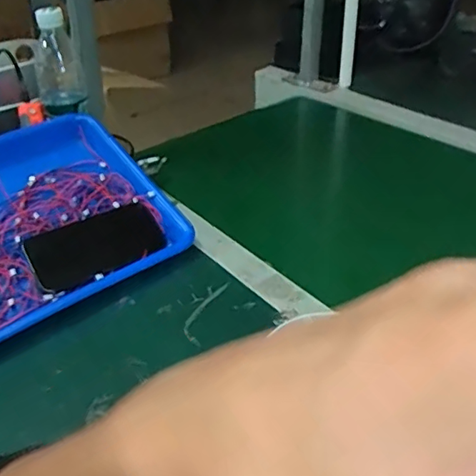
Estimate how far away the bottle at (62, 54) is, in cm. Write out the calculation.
Edge pixels: (43, 6), (66, 113)
Physical size ≈ 14.3 cm
Size in the image = √((66 - 43)² + (113 - 6)²) = 109 px
Focal length ≈ 550 px
Depth = focal length × physical size / size in the image = 550 × 14.3 / 109 = 72.2 cm
